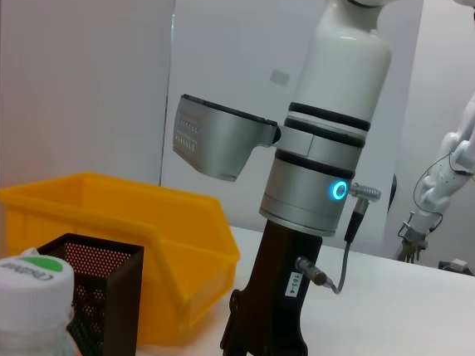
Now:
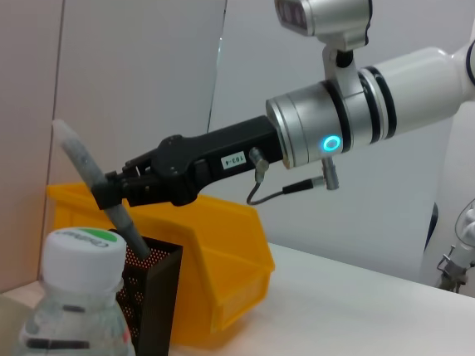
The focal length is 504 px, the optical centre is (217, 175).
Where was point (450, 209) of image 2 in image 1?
[408, 177]
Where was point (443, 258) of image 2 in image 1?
[403, 225]
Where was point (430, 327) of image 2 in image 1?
[394, 302]
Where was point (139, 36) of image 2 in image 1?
[86, 24]
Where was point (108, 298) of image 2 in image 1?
[57, 330]
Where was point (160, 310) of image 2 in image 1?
[124, 315]
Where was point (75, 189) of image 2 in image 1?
[26, 191]
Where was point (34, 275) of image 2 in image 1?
out of view
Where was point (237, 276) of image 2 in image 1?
[203, 268]
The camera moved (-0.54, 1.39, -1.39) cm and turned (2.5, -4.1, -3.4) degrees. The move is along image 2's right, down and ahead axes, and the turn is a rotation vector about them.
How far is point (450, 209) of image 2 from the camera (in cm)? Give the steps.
In image 1: (408, 177)
Lens distortion: small
Corrected for the turn = (408, 177) rotated by (-2.5, 4.1, 3.4) degrees = (450, 212)
Shift in y = 212 - 209 = 3 px, too small to triangulate
Depth by eye: about 230.4 cm
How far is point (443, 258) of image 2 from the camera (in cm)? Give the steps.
In image 1: (403, 225)
Lens distortion: small
Corrected for the turn = (403, 225) rotated by (-2.5, 4.1, 3.4) degrees = (442, 262)
Shift in y = 262 - 258 = 4 px, too small to triangulate
Depth by eye: about 197.1 cm
